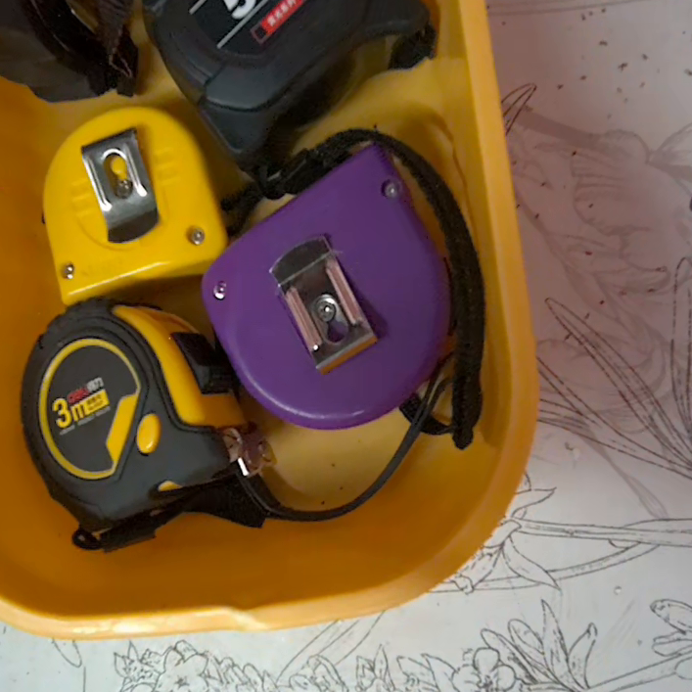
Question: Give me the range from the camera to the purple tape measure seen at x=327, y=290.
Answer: The purple tape measure seen at x=327, y=290 appears at a camera distance of 188 mm.

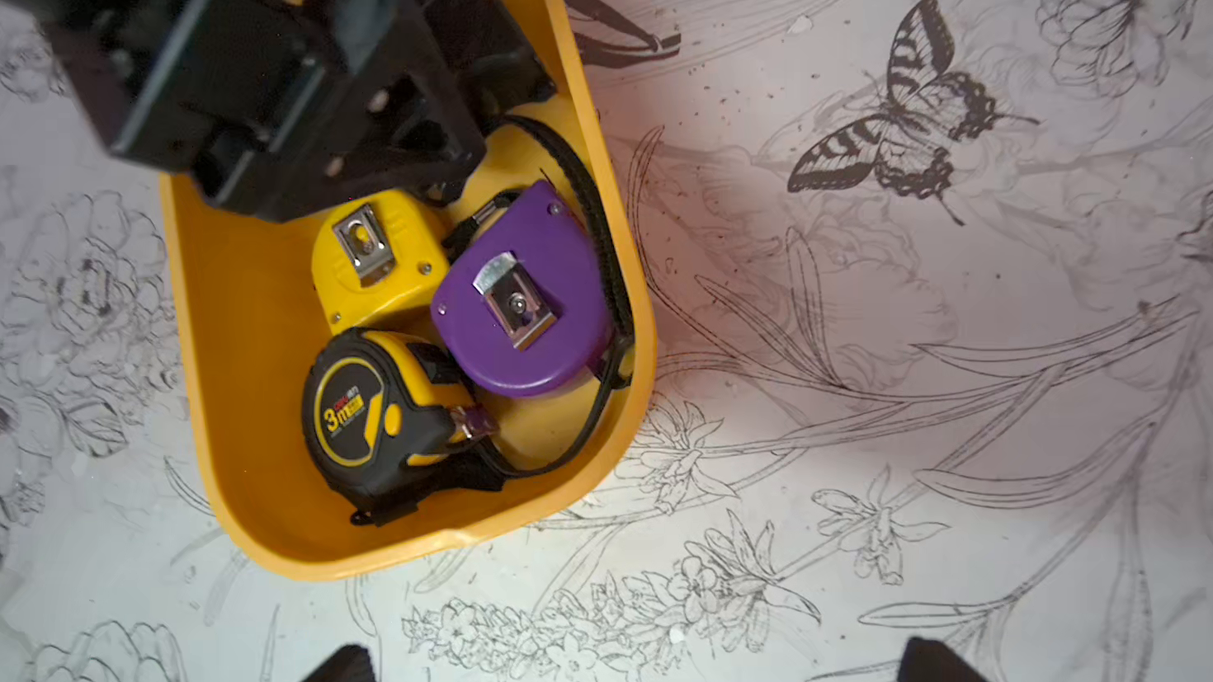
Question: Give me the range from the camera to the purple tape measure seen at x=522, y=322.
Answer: The purple tape measure seen at x=522, y=322 appears at a camera distance of 207 mm.

